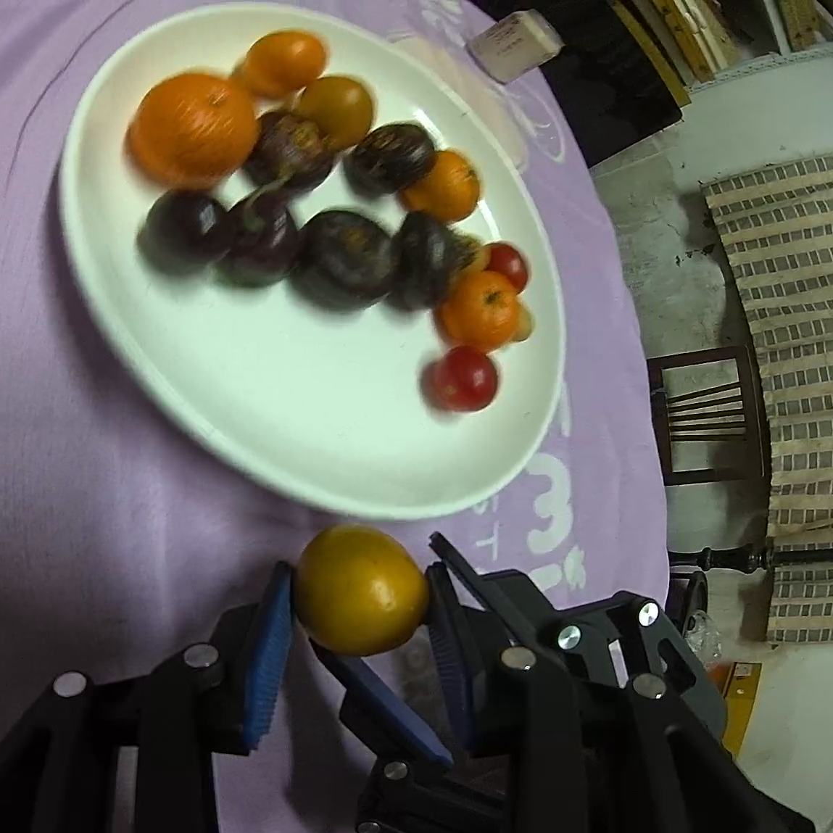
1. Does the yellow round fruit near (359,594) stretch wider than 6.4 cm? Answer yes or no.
no
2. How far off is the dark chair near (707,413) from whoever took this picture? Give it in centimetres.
It's 93 cm away.
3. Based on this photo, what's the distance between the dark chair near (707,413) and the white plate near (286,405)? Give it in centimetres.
~125 cm
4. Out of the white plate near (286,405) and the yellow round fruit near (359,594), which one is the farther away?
The white plate, I'd say.
